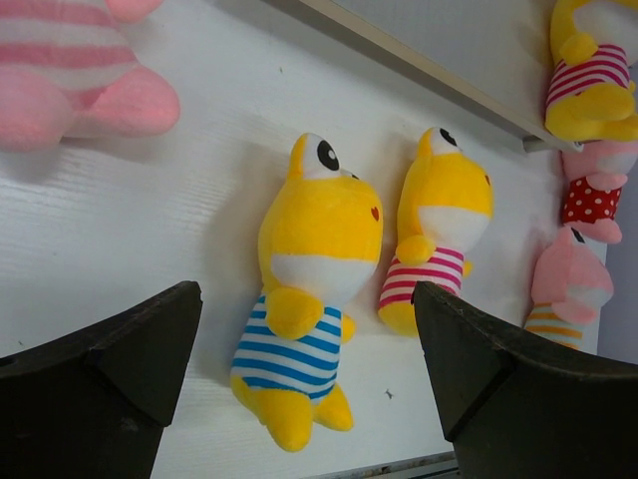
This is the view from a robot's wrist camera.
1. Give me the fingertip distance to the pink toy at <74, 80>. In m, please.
0.155 m
